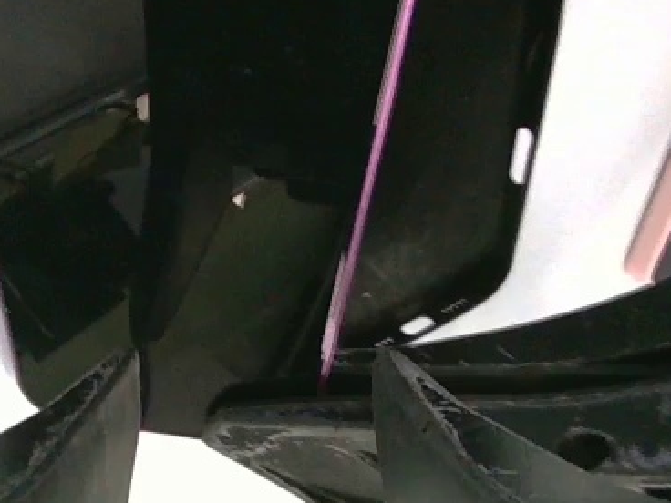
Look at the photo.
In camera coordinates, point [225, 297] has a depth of 189 millimeters.
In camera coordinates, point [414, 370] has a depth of 131 millimeters.
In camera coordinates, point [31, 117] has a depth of 134 millimeters.
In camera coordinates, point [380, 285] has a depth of 224 millimeters.
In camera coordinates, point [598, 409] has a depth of 144 millimeters.
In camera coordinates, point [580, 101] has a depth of 239 millimeters.
